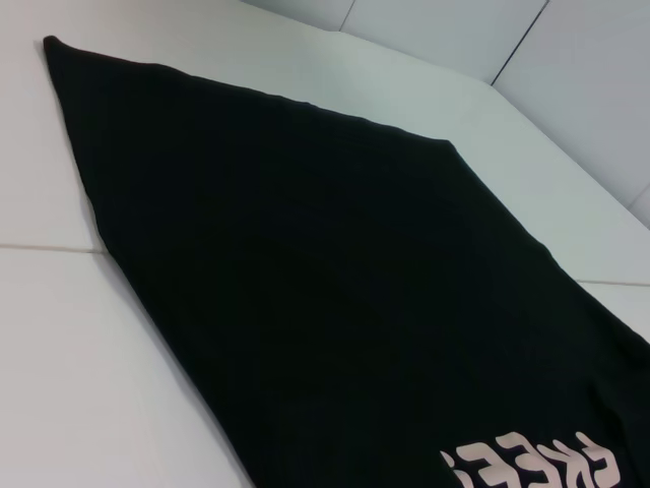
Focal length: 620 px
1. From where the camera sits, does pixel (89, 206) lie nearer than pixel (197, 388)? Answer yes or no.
no
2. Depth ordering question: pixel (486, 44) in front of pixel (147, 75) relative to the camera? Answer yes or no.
no
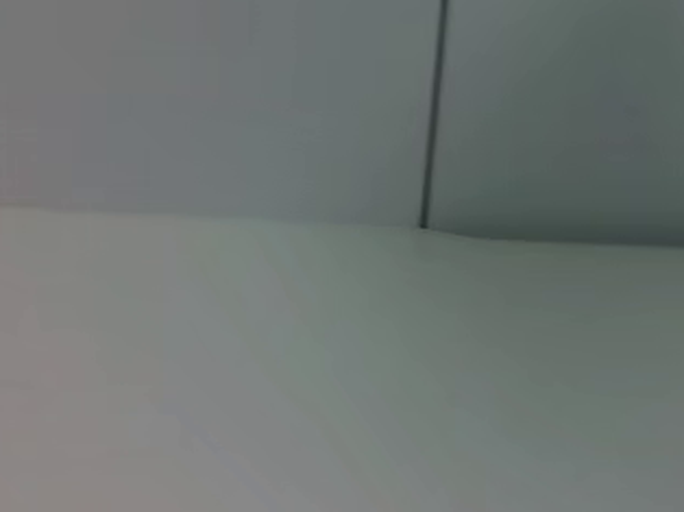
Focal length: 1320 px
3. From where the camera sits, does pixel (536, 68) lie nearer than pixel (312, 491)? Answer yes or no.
no
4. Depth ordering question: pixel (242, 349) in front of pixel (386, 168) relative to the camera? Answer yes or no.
yes
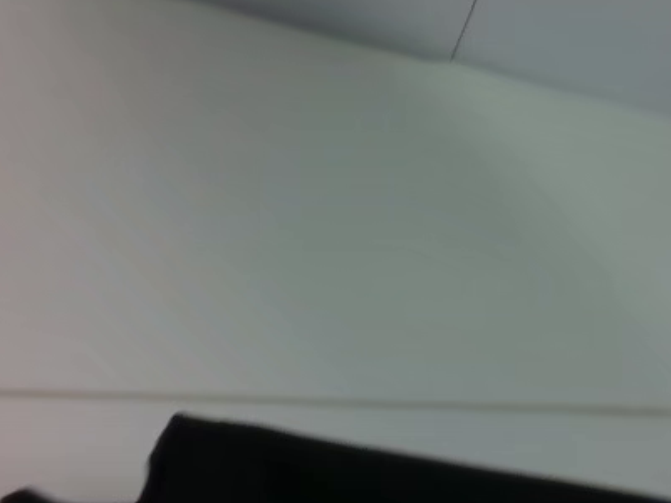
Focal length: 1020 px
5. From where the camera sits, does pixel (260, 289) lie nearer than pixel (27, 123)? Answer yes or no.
yes
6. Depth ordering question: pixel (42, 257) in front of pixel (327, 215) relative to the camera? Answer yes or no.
yes
